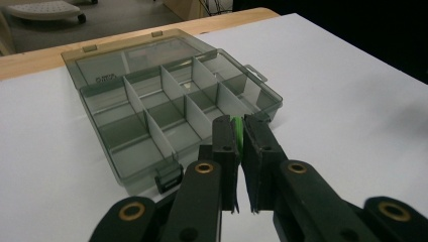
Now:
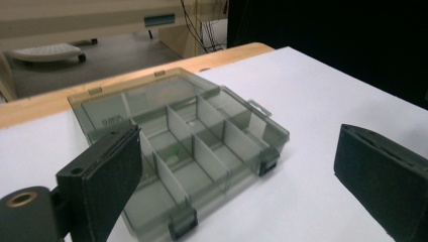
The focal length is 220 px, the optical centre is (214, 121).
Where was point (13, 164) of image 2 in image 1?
[8, 116]
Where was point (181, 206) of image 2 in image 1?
[168, 160]
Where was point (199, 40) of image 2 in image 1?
[204, 5]
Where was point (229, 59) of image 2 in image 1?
[232, 24]
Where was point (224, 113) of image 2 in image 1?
[219, 76]
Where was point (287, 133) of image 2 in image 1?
[280, 99]
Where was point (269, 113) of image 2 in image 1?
[264, 79]
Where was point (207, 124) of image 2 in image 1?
[201, 86]
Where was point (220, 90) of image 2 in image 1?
[217, 53]
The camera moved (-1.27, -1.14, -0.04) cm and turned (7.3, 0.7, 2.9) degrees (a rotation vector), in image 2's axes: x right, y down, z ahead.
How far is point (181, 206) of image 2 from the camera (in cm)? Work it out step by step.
In image 1: (168, 160)
Lens distortion: small
Corrected for the turn = (168, 160) rotated by (-7.3, -0.7, -2.9) degrees = (166, 192)
Disparity in x = 166 − 181 = -15 px
Pixels from centre = 166 − 214 = -48 px
Depth = (focal length × move right − pixels from centre × move ahead) / disparity = (220 × (-1.27) − (-48) × (-0.04)) / (-15) = (-279.4 − 1.92) / (-15) = -281.32 / (-15) = 18.8 cm
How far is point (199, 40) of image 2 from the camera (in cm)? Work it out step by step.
In image 1: (204, 5)
Lens distortion: small
Corrected for the turn = (204, 5) rotated by (-7.3, -0.7, -2.9) degrees = (197, 39)
Disparity in x = 197 − 199 = -2 px, too small to triangulate
Depth by eye ≈ 166.0 cm
